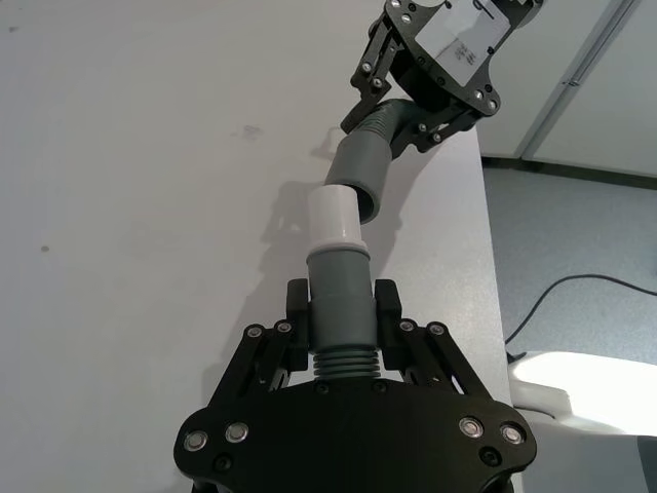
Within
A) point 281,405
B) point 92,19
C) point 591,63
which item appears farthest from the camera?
point 591,63

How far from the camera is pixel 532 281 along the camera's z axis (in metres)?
1.210

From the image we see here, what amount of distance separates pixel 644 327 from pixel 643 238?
395mm

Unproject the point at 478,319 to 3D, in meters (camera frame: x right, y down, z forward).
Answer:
(0.114, 0.054, 0.304)

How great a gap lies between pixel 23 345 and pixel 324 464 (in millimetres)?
212

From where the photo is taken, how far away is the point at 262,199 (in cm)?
32.6

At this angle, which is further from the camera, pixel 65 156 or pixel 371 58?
pixel 65 156

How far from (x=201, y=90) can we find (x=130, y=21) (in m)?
0.145

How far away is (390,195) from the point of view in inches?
14.20

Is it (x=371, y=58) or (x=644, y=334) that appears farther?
(x=644, y=334)

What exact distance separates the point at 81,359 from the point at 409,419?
0.200m

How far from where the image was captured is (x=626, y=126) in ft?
3.976

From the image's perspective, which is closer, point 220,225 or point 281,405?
point 281,405

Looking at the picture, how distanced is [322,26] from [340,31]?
0.024 m

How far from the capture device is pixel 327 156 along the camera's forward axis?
37.5 cm

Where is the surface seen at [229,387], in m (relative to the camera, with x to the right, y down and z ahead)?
(-0.029, 0.042, 0.121)

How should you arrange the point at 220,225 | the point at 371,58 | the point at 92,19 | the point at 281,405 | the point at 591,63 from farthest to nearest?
the point at 591,63, the point at 92,19, the point at 220,225, the point at 371,58, the point at 281,405

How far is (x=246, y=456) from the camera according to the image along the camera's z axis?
0.095 metres

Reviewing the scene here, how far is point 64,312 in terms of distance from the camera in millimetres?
239

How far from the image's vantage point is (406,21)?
0.727 feet

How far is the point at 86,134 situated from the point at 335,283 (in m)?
0.290

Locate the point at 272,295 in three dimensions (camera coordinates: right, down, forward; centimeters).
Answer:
(-3.7, 3.2, 27.6)

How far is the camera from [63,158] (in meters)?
0.310
